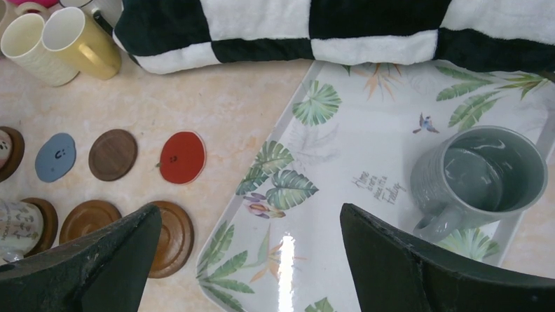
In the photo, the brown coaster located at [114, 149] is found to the left of the gripper.
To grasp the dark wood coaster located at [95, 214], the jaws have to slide left.
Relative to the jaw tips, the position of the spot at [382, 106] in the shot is higher.
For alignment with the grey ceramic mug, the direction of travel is right.
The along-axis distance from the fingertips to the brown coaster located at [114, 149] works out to 26 cm.
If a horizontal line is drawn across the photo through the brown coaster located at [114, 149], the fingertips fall below it.
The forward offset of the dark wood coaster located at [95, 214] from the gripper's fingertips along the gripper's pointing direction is 17 cm.
